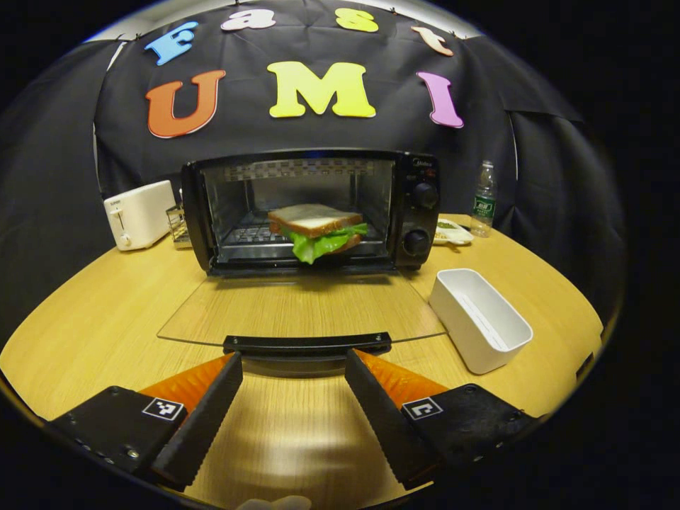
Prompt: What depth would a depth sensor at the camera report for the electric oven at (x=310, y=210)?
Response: 335 mm

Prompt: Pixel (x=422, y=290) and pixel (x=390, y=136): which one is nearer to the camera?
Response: pixel (x=422, y=290)

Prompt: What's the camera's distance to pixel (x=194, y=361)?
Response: 159 mm

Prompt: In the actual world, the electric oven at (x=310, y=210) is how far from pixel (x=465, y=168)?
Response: 677 mm

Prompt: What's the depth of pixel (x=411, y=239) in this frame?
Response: 283 mm

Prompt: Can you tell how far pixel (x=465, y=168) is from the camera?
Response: 677 mm

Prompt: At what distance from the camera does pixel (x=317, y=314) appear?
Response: 244 mm

